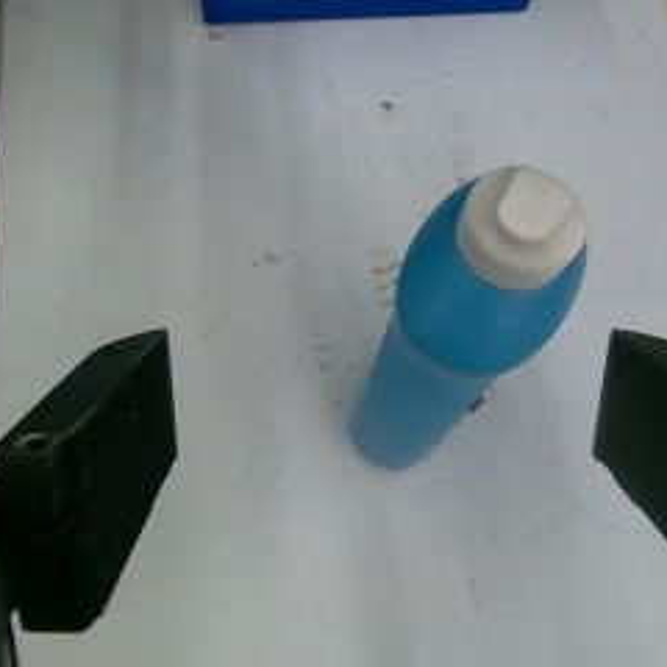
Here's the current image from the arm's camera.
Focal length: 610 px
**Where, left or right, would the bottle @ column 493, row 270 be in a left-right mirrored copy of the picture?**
left

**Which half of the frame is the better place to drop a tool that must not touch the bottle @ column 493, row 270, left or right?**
left

